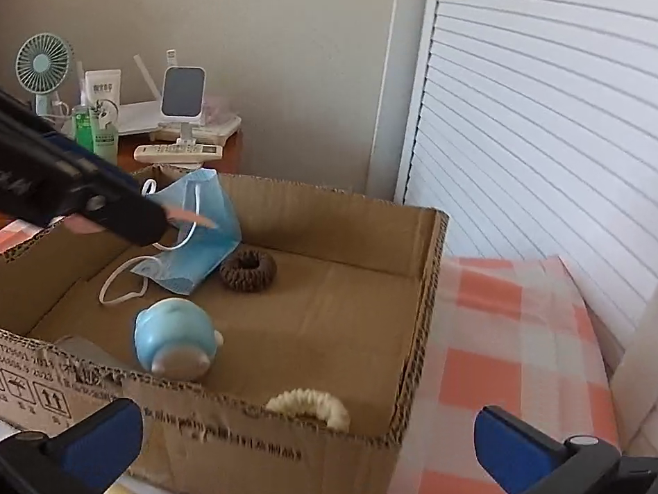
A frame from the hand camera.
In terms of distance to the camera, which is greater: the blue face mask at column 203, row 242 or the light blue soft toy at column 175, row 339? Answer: blue face mask
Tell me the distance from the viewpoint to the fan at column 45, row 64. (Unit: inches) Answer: 27.5
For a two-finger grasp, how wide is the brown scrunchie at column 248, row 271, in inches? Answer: 1.6
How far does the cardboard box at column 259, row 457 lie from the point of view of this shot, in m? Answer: 0.199
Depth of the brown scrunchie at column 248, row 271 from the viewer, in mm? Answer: 367
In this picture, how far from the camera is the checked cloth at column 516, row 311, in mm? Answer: 394
